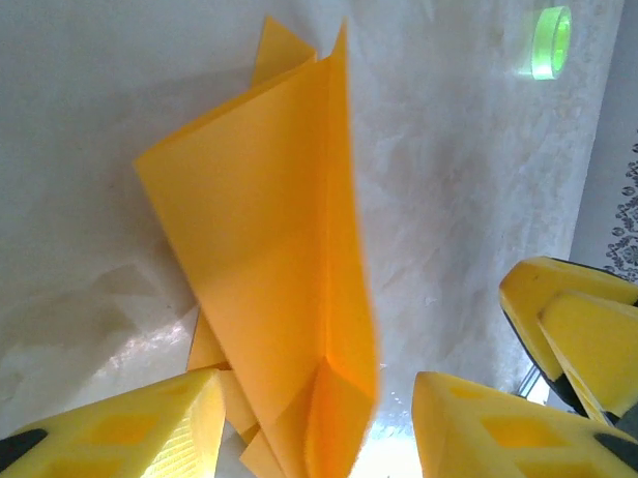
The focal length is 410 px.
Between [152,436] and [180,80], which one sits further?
[180,80]

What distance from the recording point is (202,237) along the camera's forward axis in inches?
4.11

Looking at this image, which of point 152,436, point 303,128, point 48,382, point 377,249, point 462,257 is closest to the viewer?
point 152,436

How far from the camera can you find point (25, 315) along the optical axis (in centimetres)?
8.1

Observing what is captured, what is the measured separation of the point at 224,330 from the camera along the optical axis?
114 mm

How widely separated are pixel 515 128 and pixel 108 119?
27.1 centimetres

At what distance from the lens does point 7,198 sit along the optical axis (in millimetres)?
75

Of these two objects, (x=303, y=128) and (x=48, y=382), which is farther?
(x=303, y=128)

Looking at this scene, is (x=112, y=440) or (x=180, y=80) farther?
(x=180, y=80)

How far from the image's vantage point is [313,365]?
0.140 meters

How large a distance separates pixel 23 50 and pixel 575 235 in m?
0.702

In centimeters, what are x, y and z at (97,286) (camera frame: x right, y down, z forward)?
(-5.0, 1.1, 9.1)

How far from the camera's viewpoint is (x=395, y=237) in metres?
0.188

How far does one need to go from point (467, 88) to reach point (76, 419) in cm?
21.6

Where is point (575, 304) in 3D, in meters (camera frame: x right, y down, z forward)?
(0.089, 0.023, 0.141)

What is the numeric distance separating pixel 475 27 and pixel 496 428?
0.198 meters

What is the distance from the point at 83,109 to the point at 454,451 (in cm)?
9.5

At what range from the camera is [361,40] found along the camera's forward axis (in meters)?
0.141

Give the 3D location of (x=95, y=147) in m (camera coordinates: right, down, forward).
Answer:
(-0.047, -0.019, 0.085)

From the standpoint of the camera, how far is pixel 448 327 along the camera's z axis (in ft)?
0.874

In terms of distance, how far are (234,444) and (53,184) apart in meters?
0.101

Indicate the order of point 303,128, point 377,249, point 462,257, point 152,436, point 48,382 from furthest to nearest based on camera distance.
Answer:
point 462,257 → point 377,249 → point 303,128 → point 48,382 → point 152,436

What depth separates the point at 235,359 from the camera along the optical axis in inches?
4.69
